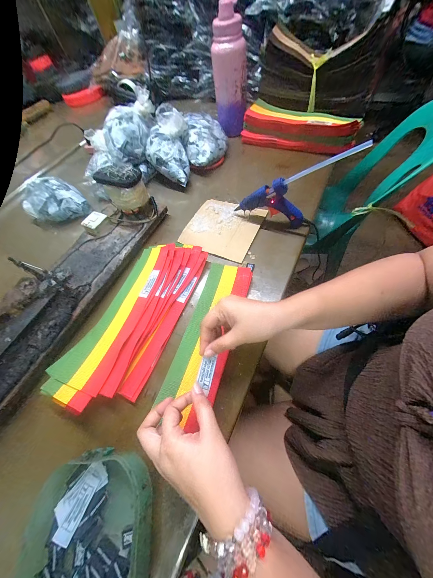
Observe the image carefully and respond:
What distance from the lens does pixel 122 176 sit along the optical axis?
1.330 feet

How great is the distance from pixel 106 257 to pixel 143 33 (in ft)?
3.216

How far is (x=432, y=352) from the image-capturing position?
175 millimetres

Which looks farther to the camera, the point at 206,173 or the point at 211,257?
the point at 206,173

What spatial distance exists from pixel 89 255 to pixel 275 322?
422mm

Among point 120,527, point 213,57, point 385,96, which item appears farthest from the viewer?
point 385,96

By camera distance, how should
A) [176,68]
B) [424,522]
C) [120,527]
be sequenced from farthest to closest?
[176,68], [120,527], [424,522]

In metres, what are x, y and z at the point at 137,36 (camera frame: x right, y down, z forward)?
(-0.310, -0.994, 0.806)

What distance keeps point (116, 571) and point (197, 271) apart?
1.300 ft

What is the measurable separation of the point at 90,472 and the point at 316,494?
1.080 feet

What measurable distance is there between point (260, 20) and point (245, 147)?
0.336 m

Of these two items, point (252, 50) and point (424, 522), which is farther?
point (252, 50)

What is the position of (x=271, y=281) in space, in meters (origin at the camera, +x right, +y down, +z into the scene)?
(0.104, -0.015, 0.389)

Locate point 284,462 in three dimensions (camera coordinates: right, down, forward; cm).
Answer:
(12.1, 31.1, 36.6)

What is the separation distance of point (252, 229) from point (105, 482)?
1.575 feet

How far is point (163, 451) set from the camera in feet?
0.646

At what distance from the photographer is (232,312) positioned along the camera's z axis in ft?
0.837

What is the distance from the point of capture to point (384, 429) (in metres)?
0.226

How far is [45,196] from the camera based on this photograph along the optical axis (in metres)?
0.532

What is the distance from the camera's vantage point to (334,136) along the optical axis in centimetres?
51.4

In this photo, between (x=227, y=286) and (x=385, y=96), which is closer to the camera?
(x=227, y=286)

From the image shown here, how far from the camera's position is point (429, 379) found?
0.168m

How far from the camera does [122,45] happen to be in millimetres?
893
